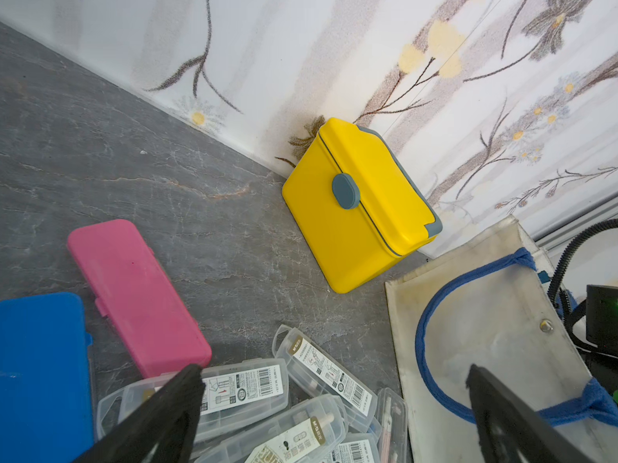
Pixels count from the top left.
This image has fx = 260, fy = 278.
Nudging the pink case near column 139, row 300 so it sits further from the image's vertical centre line means moving it which way, left or right?
left
If the pink case near column 139, row 300 were pushed sideways toward the image's nearest edge, would it go right or left?
left
